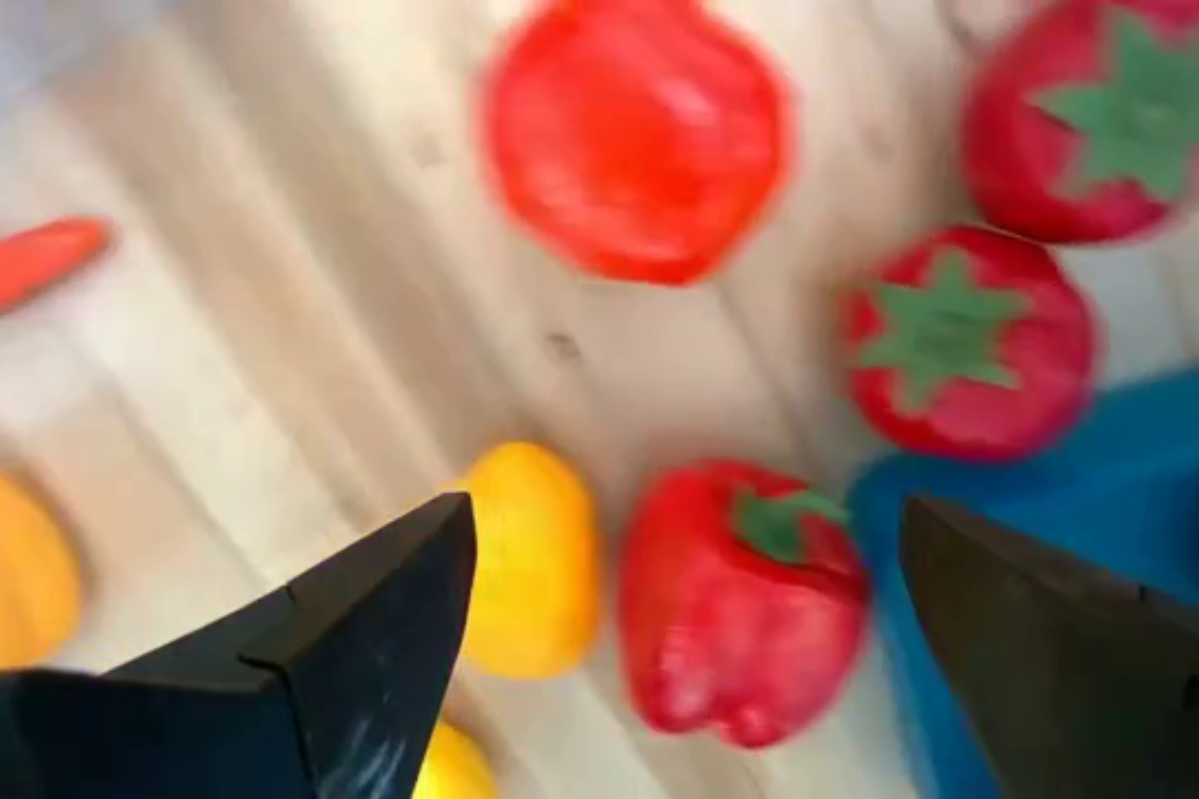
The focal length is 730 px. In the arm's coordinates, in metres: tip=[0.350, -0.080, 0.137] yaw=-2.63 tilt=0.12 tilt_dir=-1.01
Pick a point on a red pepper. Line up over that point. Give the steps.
Red pepper: at (742, 600)
Going straight down, the gripper lands at: (656, 359)
Gap right in the image ≈ 0.022 m
Gap up in the image ≈ -0.056 m
Image right, in the arm's axes = (cos(yaw), sin(yaw)) = (cos(-2.63), sin(-2.63)) = (-0.872, -0.490)
Image up, in the arm's axes = (-sin(yaw), cos(yaw)) = (0.490, -0.872)
Move = gap right × image right + gap up × image up = 0.022 × (-0.872, -0.490) + (-0.056) × (0.490, -0.872) = (-0.047, 0.038) m
New position = tip + move = (0.350, -0.080) + (-0.047, 0.038) = (0.303, -0.042) m
Distance to move = √((-0.047)² + 0.038²) = 0.060 m
Already lined up (within 0.02 m)? 0.060 ≥ 0.02, so no
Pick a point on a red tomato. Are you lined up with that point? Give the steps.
Red tomato: at (636, 134)
Going straight down, the gripper lands at: (656, 359)
Gap right in the image ≈ -0.008 m
Gap up in the image ≈ 0.065 m
Image right, in the arm's axes = (cos(yaw), sin(yaw)) = (cos(-2.63), sin(-2.63)) = (-0.872, -0.490)
Image up, in the arm's axes = (-sin(yaw), cos(yaw)) = (0.490, -0.872)
Move = gap right × image right + gap up × image up = -0.008 × (-0.872, -0.490) + 0.065 × (0.490, -0.872) = (0.039, -0.053) m
New position = tip + move = (0.350, -0.080) + (0.039, -0.053) = (0.389, -0.133) m
Distance to move = √(0.039² + (-0.053)²) = 0.066 m
Lined up (within 0.02 m)? 0.066 ≥ 0.02, so no
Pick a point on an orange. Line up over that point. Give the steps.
Orange: at (529, 553)
Going straight down, the gripper lands at: (656, 359)
Gap right in the image ≈ -0.038 m
Gap up in the image ≈ -0.051 m
Image right, in the arm's axes = (cos(yaw), sin(yaw)) = (cos(-2.63), sin(-2.63)) = (-0.872, -0.490)
Image up, in the arm's axes = (-sin(yaw), cos(yaw)) = (0.490, -0.872)
Move = gap right × image right + gap up × image up = -0.038 × (-0.872, -0.490) + (-0.051) × (0.490, -0.872) = (0.008, 0.063) m
New position = tip + move = (0.350, -0.080) + (0.008, 0.063) = (0.358, -0.017) m
Distance to move = √(0.008² + 0.063²) = 0.064 m
Already lined up (within 0.02 m)? 0.064 ≥ 0.02, so no
